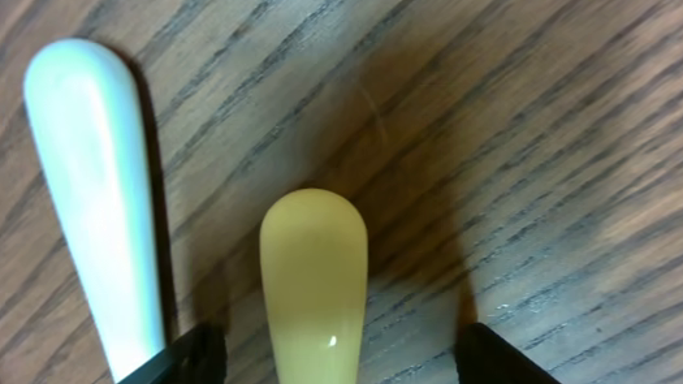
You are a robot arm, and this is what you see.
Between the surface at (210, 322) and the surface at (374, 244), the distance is 44 mm.
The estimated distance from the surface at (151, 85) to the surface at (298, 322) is 58 mm.
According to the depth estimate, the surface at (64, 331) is 104 mm from the camera.
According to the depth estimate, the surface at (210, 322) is 100 mm from the camera.
